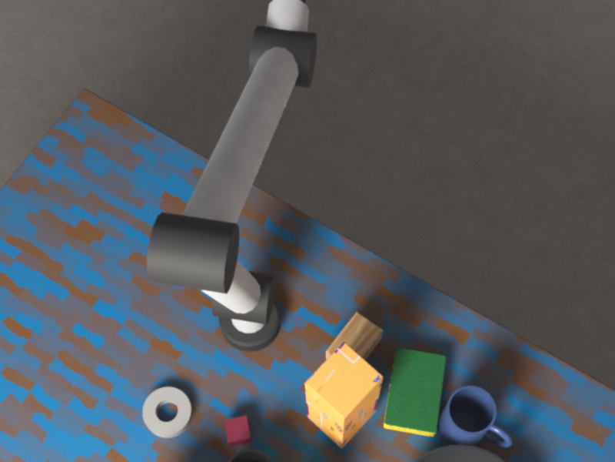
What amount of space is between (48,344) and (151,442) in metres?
0.22

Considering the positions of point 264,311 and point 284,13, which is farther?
point 264,311

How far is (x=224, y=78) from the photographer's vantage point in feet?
8.80

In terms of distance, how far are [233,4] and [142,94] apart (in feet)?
1.28

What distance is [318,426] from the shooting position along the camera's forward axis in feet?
4.44

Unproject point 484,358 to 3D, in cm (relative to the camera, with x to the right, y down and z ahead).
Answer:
(26.0, 18.7, 139.7)

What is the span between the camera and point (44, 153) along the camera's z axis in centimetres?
154.4

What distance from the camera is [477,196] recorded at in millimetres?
2525

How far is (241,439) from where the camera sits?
4.346 feet

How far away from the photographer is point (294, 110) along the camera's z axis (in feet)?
8.66

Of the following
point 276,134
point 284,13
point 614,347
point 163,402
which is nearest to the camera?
point 284,13

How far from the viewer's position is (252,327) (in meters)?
1.36

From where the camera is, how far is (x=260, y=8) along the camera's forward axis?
2.77 meters

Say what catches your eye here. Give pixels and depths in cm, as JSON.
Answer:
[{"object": "mug", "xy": [471, 417], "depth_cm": 135.9}, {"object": "sponge", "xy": [415, 392], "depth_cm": 134.7}]

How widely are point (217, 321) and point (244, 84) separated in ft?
4.47

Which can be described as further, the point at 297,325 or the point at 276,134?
the point at 276,134

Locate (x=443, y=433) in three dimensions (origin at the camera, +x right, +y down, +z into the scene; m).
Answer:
(0.192, 0.286, 1.342)

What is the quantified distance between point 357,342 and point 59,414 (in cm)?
44.4
